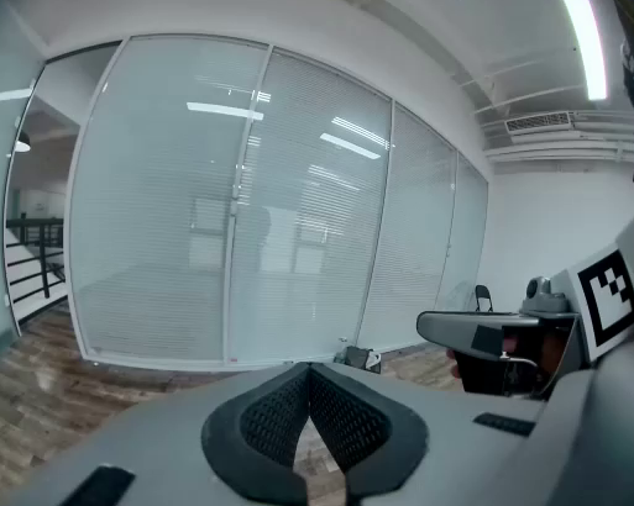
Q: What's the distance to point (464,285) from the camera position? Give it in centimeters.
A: about 238.9 centimeters
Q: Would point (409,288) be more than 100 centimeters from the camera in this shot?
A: yes
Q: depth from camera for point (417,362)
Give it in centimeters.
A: about 162.5 centimeters
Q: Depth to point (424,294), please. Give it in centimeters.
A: about 195.4 centimeters
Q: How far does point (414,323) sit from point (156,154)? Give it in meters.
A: about 2.770 meters
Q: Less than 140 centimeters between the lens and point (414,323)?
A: no
